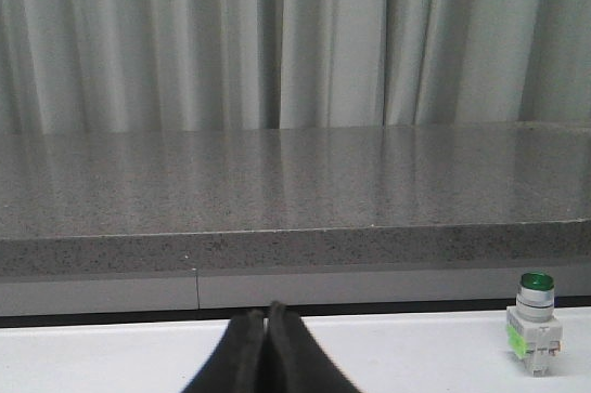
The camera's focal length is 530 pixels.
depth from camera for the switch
42.5cm, roughly.
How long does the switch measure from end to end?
Maybe 8.5cm.
